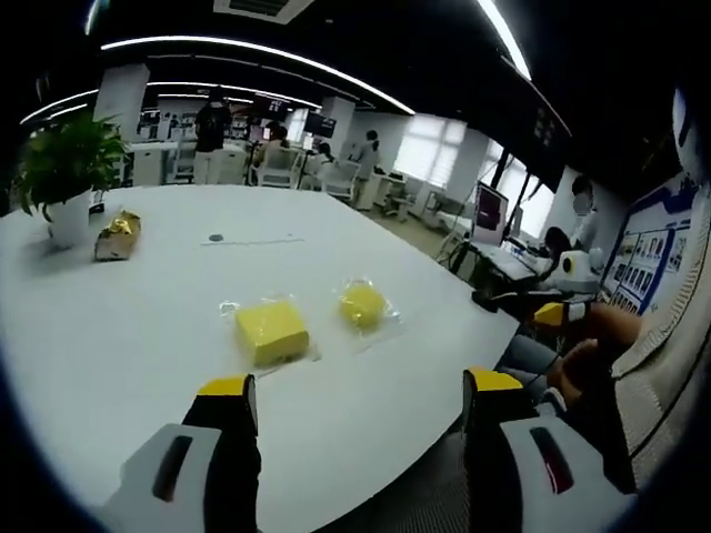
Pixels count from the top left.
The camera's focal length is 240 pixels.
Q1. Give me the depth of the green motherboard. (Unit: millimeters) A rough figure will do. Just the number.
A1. No green motherboard visible

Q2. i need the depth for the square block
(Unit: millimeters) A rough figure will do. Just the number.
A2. 284

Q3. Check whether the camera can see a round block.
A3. Yes

